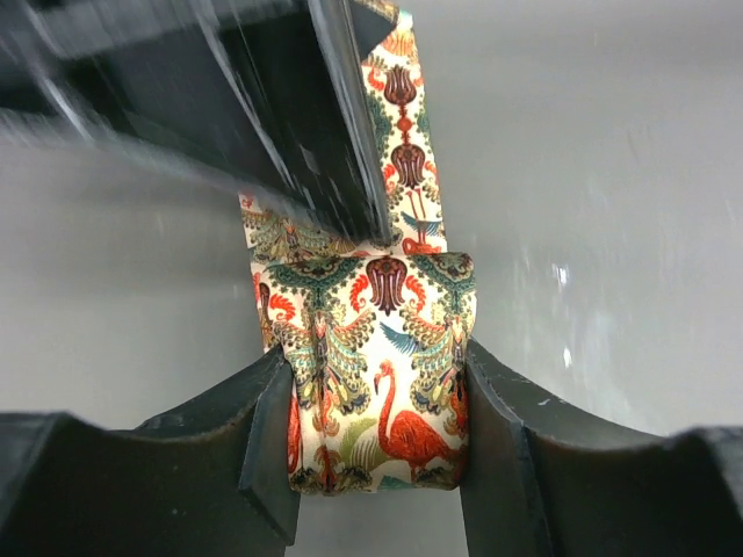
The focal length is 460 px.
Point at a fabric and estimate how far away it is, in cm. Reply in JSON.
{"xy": [373, 319], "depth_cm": 10.9}
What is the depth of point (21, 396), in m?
0.162
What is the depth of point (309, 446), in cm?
10.6
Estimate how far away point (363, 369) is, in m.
0.107
